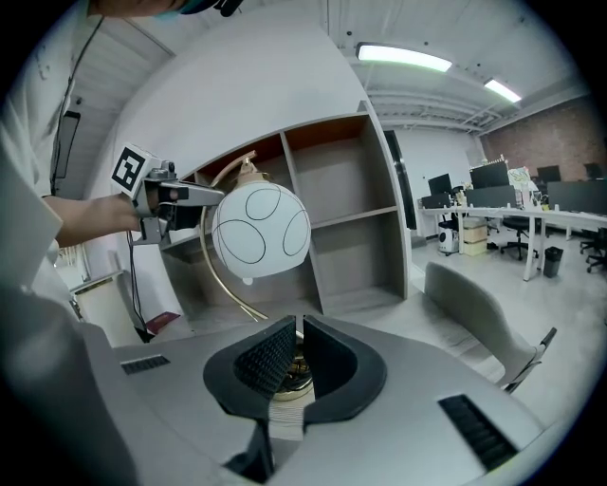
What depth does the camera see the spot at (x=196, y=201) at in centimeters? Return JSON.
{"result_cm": 19.0}

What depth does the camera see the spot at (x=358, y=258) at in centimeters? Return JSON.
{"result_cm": 50.8}

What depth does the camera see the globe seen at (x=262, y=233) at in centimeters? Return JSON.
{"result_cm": 13.6}

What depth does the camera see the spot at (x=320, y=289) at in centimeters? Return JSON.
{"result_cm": 40.6}

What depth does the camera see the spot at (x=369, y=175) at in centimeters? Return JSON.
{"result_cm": 44.6}

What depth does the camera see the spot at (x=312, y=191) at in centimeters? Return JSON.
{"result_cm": 48.6}

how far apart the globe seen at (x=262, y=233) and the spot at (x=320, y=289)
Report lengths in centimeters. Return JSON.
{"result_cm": 32.0}

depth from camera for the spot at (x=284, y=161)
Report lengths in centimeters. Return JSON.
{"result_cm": 47.8}

